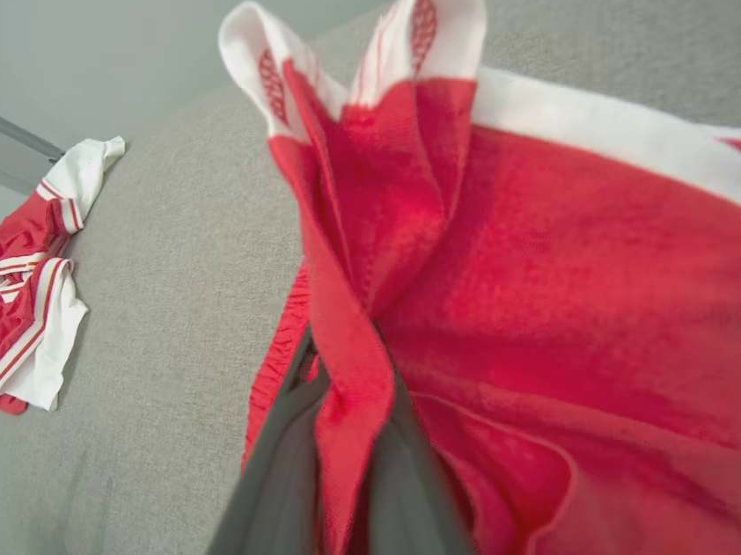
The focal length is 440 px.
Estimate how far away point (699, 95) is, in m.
0.171
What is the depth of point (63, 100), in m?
0.886
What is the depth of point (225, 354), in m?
0.269
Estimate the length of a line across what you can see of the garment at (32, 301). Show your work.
Actual size ~ 31.8 cm
Endpoints: (5, 411), (71, 148)
Apparent size = sqrt((71 - 5)**2 + (411 - 148)**2) = 271 px
